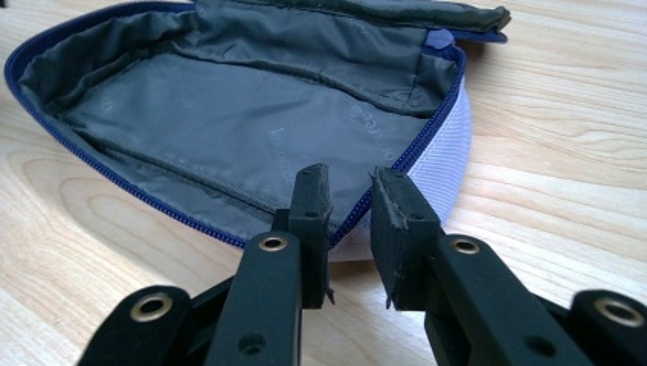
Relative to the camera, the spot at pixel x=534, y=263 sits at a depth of 13.0 cm.
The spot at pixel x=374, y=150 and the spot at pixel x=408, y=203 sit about 7.9 cm from each other.
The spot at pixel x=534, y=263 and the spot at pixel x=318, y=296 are 9.9 cm apart.
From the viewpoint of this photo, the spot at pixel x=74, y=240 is 14.3 cm away.
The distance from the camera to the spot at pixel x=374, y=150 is 15.5 cm.
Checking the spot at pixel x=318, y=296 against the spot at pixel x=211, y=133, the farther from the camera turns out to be the spot at pixel x=211, y=133.
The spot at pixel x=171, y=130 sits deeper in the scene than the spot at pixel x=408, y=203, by 9.4 cm.
